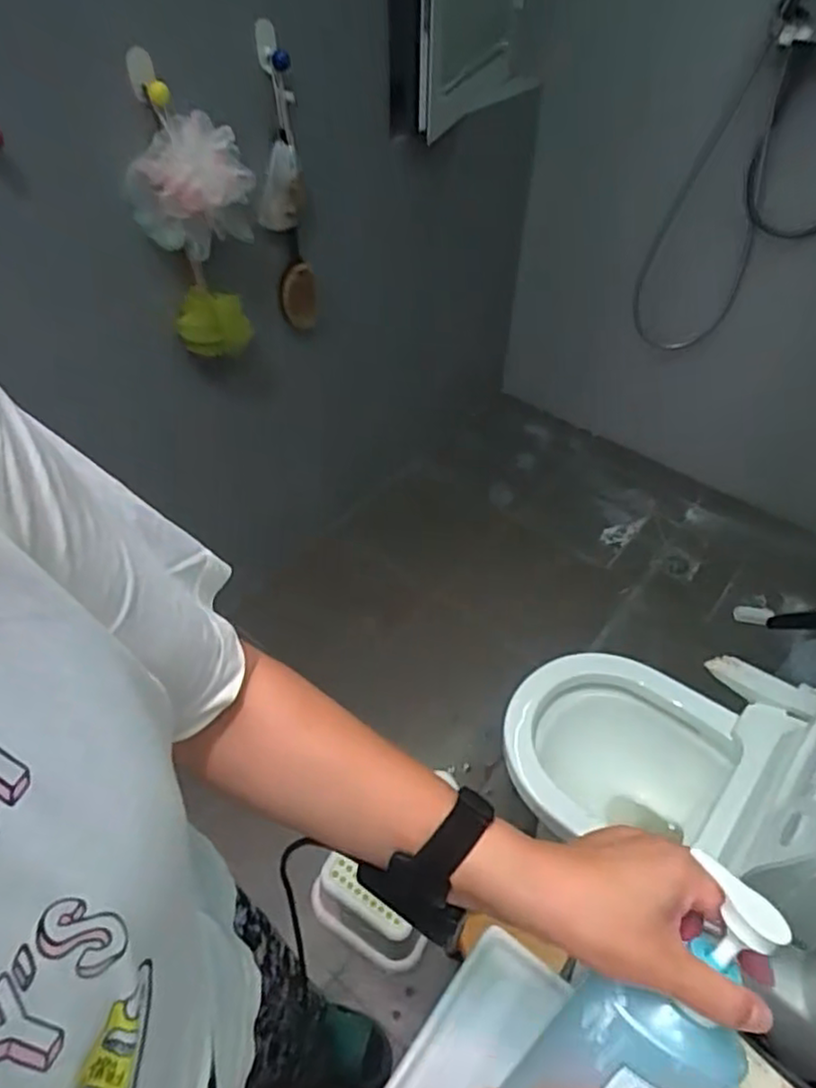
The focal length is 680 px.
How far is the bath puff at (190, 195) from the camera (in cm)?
103.6
